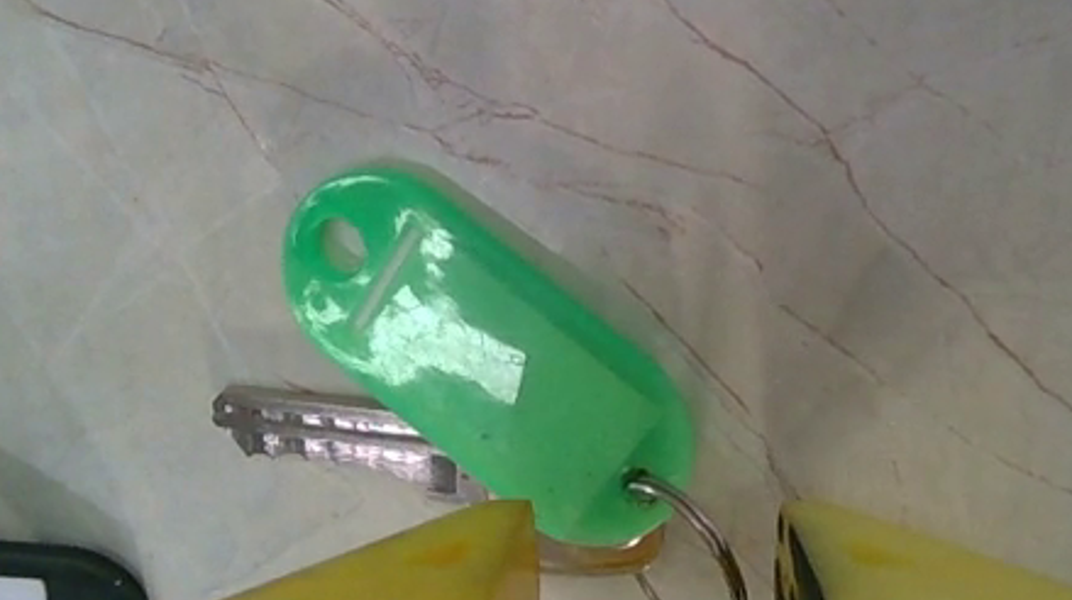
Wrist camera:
> Teleop here, how wide is the bright green plastic tag at <452, 323> so I can set the jaws? Roughly is fine.
2 cm
> So how long's the bright green plastic tag at <452, 323>? Roughly is fine.
4 cm
> Depth reading at the bright green plastic tag at <452, 323>? Roughly is fine.
10 cm
